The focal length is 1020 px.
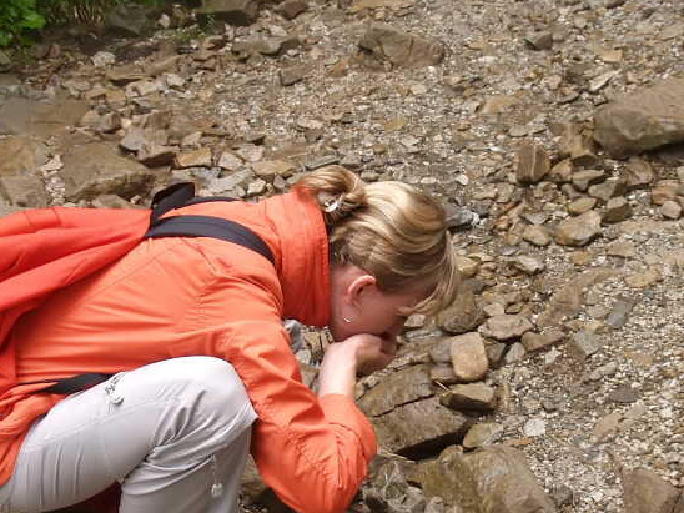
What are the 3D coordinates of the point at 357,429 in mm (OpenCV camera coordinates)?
(35, 387, 2254)

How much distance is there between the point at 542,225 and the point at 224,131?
169 centimetres

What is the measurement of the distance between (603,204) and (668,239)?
333 millimetres

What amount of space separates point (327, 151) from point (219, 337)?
253 centimetres

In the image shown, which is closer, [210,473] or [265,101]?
[210,473]

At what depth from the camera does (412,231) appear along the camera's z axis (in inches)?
93.7

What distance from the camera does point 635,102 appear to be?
162 inches

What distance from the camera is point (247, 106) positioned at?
5081 mm

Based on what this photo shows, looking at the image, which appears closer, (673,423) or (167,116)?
(673,423)

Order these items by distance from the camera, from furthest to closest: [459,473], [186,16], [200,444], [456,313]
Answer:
[186,16]
[456,313]
[459,473]
[200,444]

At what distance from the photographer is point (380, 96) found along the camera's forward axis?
493 cm

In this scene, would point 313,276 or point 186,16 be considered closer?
point 313,276

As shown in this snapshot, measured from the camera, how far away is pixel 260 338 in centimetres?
217

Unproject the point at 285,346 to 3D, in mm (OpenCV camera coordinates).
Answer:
(-121, 194, 2187)

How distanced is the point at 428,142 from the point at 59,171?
1668 millimetres

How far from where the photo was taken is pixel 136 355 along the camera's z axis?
7.34 feet

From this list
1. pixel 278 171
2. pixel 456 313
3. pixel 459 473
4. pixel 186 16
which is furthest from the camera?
pixel 186 16

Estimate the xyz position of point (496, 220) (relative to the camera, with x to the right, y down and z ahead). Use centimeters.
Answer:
(61, -14, 408)

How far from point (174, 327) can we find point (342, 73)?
3163mm

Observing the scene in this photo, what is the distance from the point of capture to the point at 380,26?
17.2 ft

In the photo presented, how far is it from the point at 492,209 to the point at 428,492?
4.76ft

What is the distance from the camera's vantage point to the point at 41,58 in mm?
5592

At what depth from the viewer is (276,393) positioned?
6.99 feet
